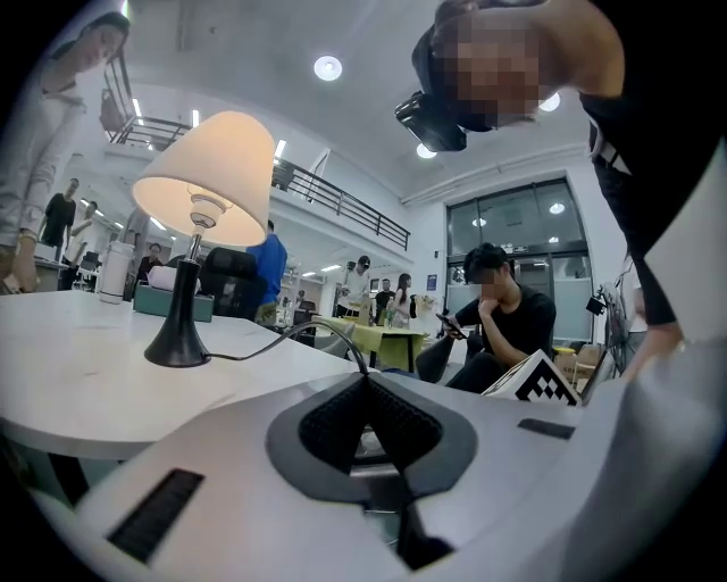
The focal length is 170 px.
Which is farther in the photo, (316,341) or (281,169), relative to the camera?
(281,169)

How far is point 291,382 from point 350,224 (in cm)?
393.1

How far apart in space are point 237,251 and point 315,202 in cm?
300.9

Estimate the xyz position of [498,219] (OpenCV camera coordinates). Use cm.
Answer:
(347.2, -185.0, 359.7)

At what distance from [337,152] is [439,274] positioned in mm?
4179

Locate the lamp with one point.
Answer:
(205, 176)

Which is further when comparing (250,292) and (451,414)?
(250,292)

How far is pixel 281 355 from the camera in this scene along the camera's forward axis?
0.303 metres

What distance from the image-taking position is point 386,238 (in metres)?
4.673

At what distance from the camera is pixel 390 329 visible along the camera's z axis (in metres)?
1.554

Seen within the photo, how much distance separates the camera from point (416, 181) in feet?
16.199

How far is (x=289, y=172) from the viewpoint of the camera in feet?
10.090

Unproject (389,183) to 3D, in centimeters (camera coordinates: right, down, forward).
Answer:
(77.9, -330.3, 473.5)

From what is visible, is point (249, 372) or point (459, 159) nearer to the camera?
point (249, 372)

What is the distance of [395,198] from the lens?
5.143 metres

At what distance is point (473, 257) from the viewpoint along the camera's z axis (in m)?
0.686

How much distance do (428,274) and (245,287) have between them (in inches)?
176.19

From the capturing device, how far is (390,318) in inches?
68.29
